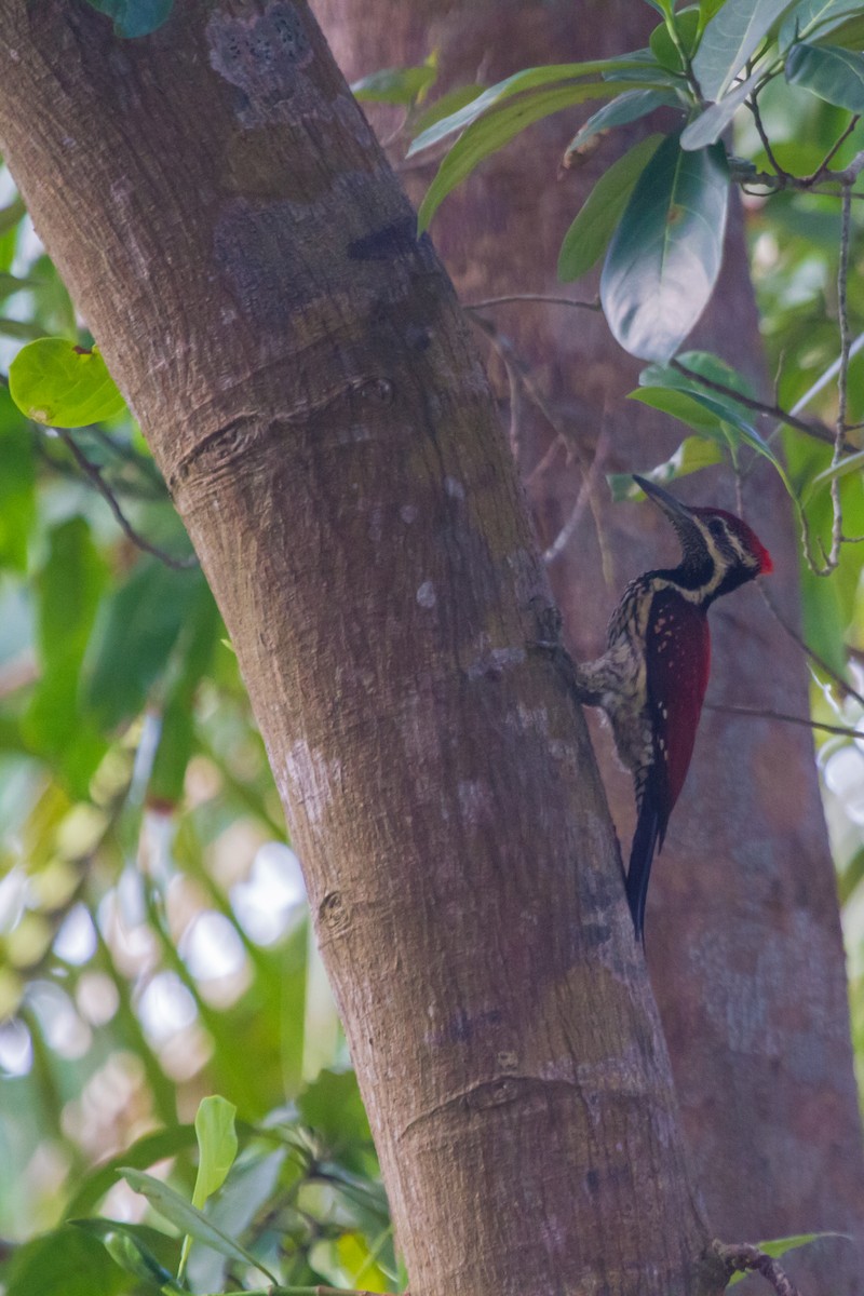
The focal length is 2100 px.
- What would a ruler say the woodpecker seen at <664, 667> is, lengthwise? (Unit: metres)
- 0.28 m.
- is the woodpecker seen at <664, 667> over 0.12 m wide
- No.
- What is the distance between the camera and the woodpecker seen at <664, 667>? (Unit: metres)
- 1.46 m.
